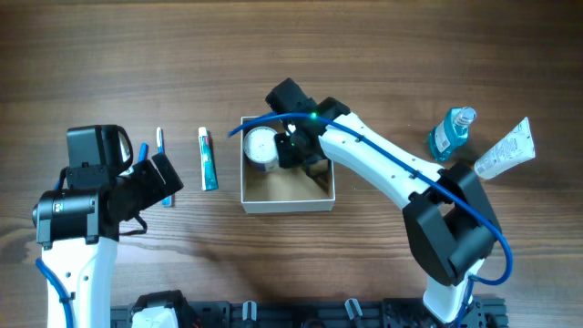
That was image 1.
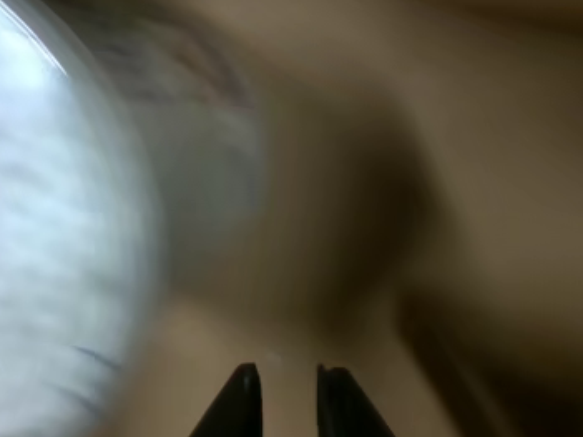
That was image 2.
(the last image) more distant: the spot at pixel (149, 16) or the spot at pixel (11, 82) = spot at pixel (149, 16)
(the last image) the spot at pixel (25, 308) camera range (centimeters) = 7.5
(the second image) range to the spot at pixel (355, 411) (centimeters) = 7.4
